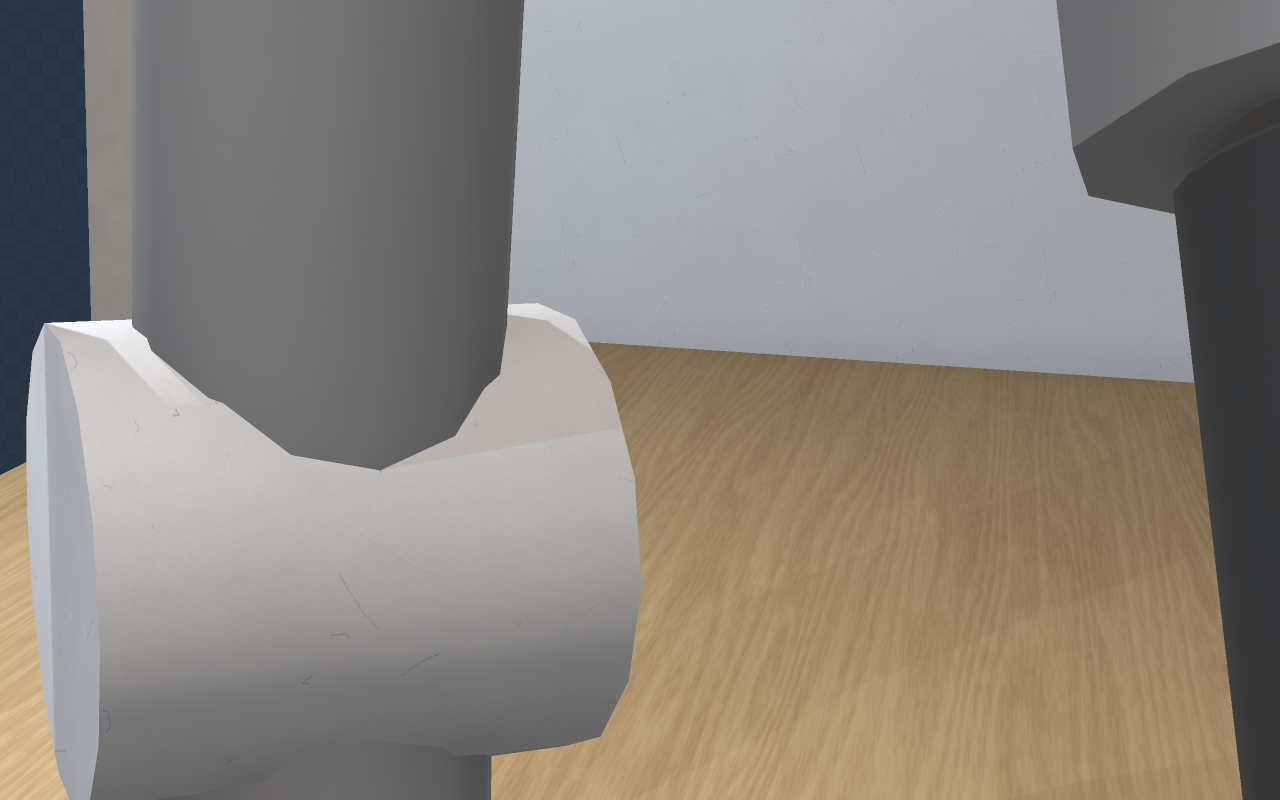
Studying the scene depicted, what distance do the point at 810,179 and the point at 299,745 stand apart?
119.4 centimetres

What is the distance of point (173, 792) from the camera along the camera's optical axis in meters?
0.436

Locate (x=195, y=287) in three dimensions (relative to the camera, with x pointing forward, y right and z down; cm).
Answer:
(42.0, -9.3, -2.3)

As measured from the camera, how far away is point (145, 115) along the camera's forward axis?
1.388 ft

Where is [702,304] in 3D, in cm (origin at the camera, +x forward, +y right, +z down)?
(162.2, 5.0, -7.7)

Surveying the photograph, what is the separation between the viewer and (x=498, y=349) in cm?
45.0

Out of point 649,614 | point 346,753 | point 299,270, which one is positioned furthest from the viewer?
point 649,614

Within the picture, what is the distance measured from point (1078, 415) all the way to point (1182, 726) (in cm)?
60.7

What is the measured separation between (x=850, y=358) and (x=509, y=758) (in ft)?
2.845

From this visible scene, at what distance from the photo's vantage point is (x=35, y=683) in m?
0.851

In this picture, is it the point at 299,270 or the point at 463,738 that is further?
the point at 463,738

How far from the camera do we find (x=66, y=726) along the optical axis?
45.6 cm

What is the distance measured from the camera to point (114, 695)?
0.409 m

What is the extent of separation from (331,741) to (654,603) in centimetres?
55.0

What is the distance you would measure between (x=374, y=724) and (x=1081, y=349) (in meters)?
1.210

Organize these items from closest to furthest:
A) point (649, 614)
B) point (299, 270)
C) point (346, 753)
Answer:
point (299, 270) < point (346, 753) < point (649, 614)

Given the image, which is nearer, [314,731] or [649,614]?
[314,731]

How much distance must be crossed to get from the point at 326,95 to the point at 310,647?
0.376ft

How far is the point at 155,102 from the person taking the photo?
41.7 cm

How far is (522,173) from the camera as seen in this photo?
162.7 centimetres

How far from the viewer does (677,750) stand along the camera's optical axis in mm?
802

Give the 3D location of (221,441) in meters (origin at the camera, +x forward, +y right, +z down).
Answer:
(0.420, -0.087, 0.009)
